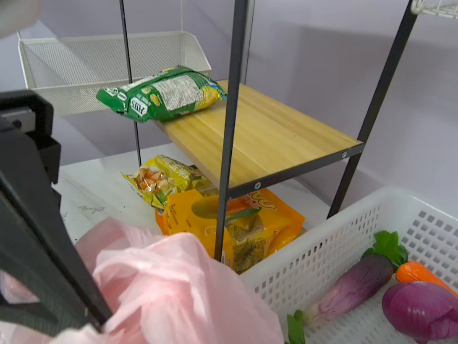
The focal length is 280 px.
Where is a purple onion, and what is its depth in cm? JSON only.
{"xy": [423, 311], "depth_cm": 30.1}
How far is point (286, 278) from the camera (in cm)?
31.2
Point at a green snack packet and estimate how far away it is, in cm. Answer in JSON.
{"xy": [177, 92], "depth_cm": 38.5}
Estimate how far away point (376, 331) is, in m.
0.343
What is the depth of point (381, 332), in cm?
34.2
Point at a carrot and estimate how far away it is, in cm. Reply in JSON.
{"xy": [412, 272], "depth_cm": 36.9}
